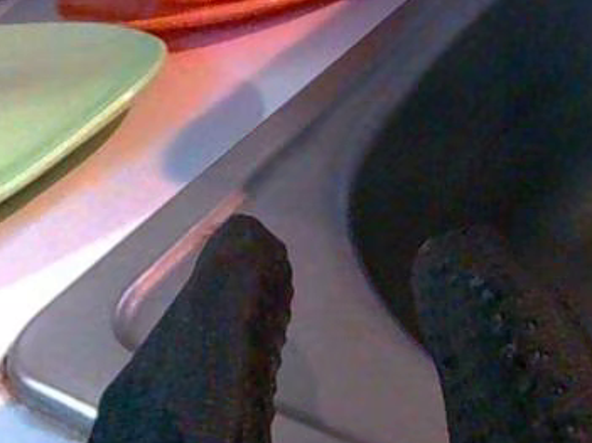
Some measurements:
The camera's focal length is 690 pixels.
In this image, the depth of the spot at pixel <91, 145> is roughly 25.5 cm.
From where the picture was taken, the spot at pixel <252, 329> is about 7.5 cm away.
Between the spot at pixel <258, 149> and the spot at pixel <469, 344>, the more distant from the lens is the spot at pixel <258, 149>.
